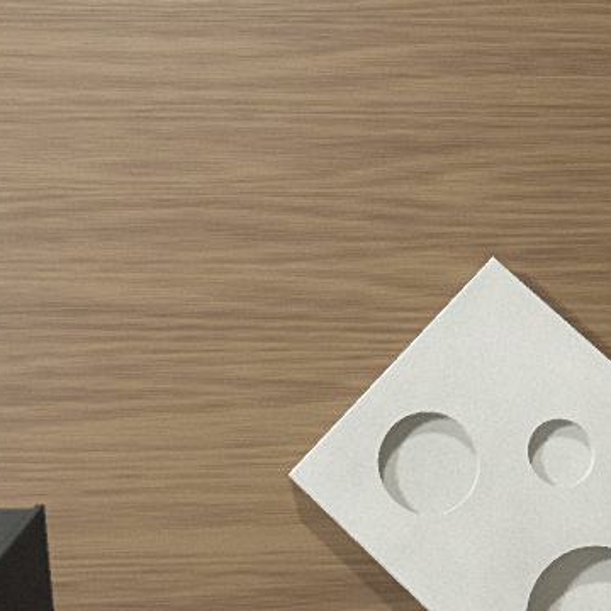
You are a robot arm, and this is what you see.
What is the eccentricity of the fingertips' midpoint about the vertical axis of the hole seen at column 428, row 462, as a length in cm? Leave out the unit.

3.2

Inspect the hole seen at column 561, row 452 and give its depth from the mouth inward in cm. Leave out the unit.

0.4

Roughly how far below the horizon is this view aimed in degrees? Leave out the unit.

76

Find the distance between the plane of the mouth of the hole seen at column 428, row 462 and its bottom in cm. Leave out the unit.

0.4

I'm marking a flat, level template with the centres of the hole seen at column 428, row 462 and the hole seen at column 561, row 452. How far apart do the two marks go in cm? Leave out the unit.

4.2

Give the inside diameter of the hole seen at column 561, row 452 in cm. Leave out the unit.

2.2

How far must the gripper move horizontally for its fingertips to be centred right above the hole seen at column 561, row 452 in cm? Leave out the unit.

7.0

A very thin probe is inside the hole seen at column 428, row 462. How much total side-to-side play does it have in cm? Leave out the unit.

3.2

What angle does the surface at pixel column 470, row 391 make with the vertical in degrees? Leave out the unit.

90

